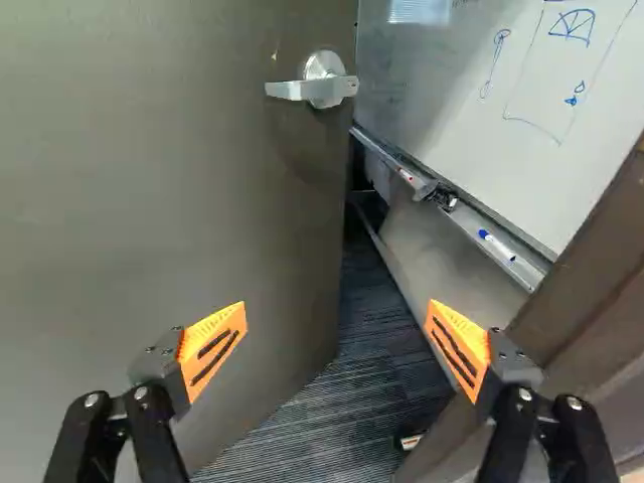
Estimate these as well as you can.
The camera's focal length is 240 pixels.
point (401,148) depth (from camera) = 111.4 centimetres
point (424,343) distance from lens = 115.4 centimetres
range offset point (387,292) behind point (328,171) = 83.7 centimetres
